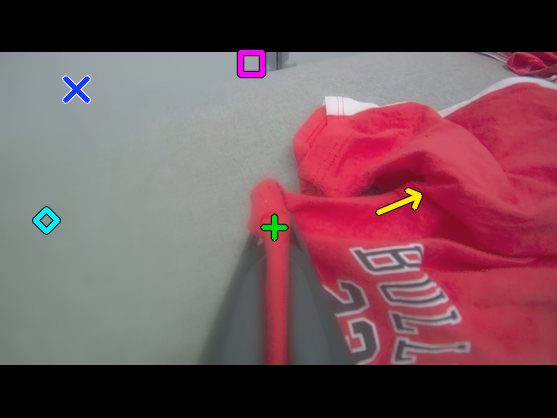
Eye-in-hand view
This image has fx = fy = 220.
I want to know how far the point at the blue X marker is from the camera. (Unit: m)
0.446
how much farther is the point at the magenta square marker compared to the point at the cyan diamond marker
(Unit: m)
0.363
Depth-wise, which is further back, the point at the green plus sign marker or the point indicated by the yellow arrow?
point indicated by the yellow arrow
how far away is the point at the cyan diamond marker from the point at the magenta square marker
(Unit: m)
0.533
